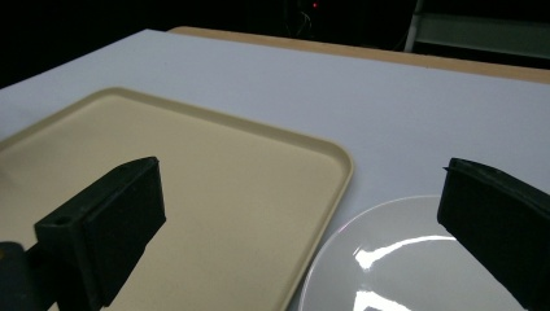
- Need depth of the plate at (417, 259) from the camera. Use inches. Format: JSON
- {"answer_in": 7.3}
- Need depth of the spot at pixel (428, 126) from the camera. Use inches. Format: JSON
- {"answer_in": 11.9}
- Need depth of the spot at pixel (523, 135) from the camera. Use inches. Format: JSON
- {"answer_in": 11.0}
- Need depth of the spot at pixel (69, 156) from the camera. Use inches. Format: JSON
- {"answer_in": 12.1}
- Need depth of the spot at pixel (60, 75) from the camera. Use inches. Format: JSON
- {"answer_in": 19.0}
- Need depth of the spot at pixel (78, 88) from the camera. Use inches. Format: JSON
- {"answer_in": 17.3}
